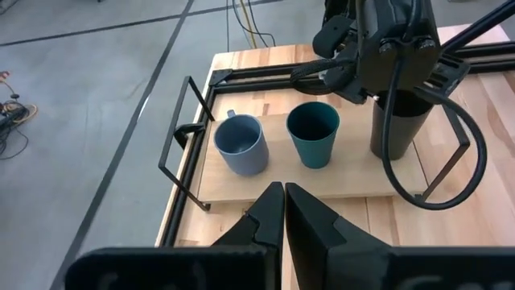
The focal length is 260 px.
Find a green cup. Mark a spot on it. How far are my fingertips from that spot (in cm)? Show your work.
Where the fingertips would meet: pixel (283, 193), depth: about 11.0 cm
Green cup: pixel (313, 134), depth: about 48.5 cm
Forward = object depth - fingertip depth = 48.5 - 11.0 = 37.5 cm
Right of the fingertips: about 9.0 cm
Down from the fingertips: about -4.4 cm
Distance = sqrt(forward^2 + right^2 + down^2) = sqrt(37.5^2 + 9.0^2 + (-4.4)^2) = 38.8 cm
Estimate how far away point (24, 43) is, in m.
3.369
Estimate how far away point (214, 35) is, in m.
2.563
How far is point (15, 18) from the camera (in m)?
3.933
